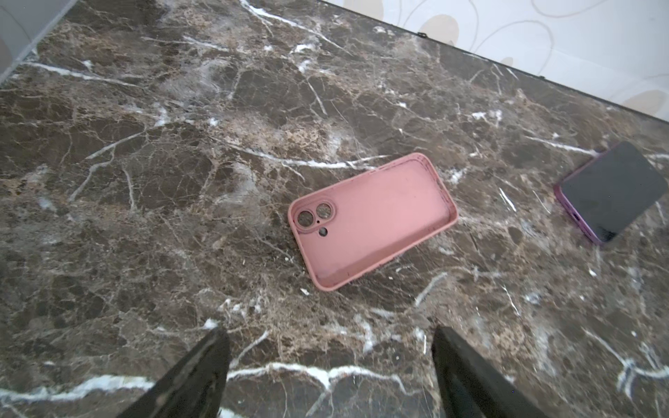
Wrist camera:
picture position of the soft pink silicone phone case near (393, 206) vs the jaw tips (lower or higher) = higher
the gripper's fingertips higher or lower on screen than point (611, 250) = lower
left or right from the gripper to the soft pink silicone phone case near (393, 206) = right
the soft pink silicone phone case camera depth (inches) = 8.6
